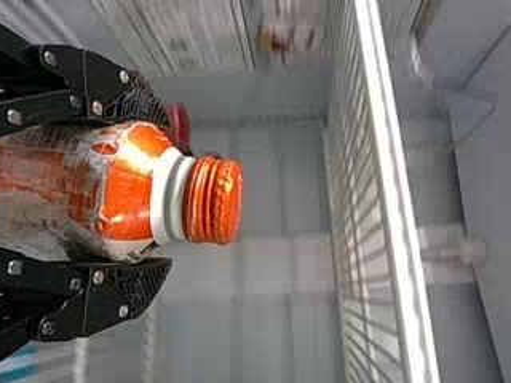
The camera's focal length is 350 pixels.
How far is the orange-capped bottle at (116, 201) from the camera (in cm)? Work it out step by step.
Real size ≈ 5.3 cm
Opposite edges: (116, 125), (116, 259)
Size in the image = 259 - 125 = 134 px
Depth = focal length * real size / size in the image = 350 * 5.3 / 134 = 13.8 cm
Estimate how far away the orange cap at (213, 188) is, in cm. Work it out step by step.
Real size ≈ 3.7 cm
Opposite edges: (210, 241), (215, 158)
Size in the image = sqrt((215 - 210)^2 + (241 - 158)^2) = 83 px
Depth = focal length * real size / size in the image = 350 * 3.7 / 83 = 15.6 cm
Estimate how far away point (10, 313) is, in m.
0.103
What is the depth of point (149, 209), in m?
0.142
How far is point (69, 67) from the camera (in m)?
0.117
